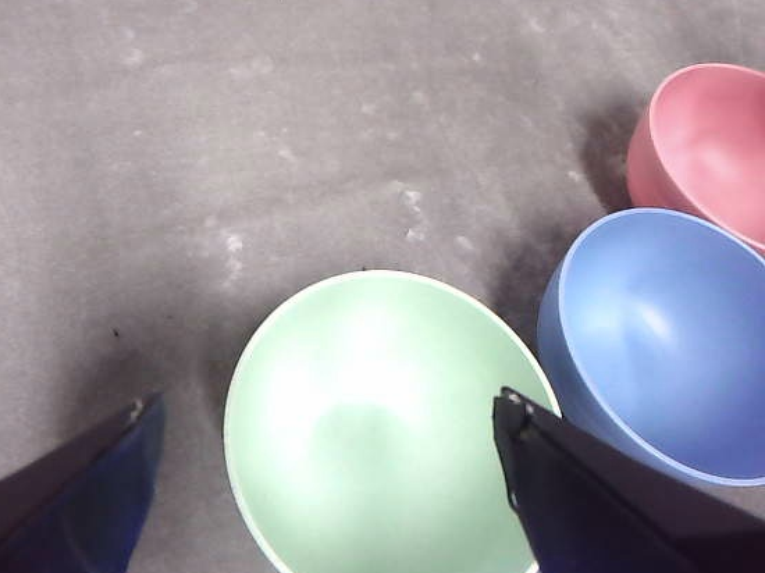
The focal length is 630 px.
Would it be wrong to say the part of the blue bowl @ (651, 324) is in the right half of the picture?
No
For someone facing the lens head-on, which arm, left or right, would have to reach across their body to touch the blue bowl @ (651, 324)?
Right
